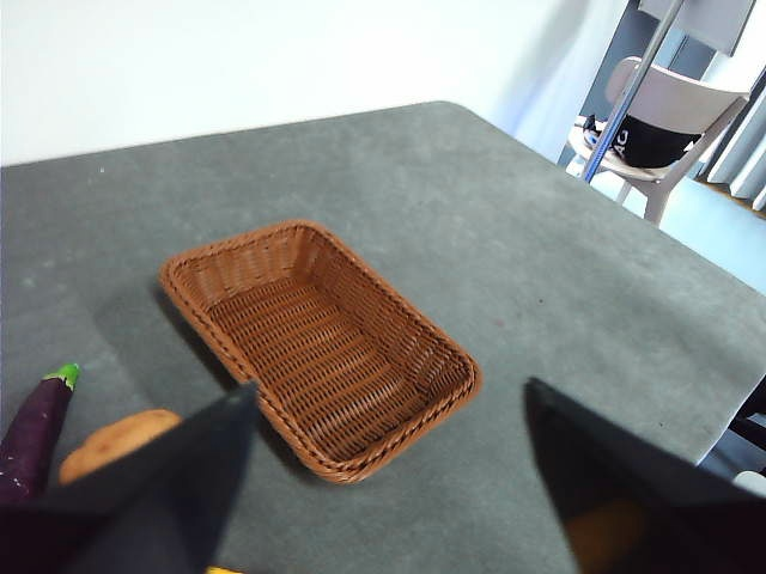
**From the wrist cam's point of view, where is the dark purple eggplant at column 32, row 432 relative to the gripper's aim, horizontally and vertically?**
26.7cm to the left and 17.1cm down in the gripper's own frame.

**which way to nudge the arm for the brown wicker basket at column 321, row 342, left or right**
Looks like left.

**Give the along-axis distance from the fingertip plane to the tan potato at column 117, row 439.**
21.6cm in the pointing direction.

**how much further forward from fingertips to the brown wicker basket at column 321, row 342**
Around 40.1cm to go.

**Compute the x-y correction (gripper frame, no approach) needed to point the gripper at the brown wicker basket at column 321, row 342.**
Aligning the claw with the brown wicker basket at column 321, row 342 in the tool frame takes 7.5cm to the left and 18.3cm down.

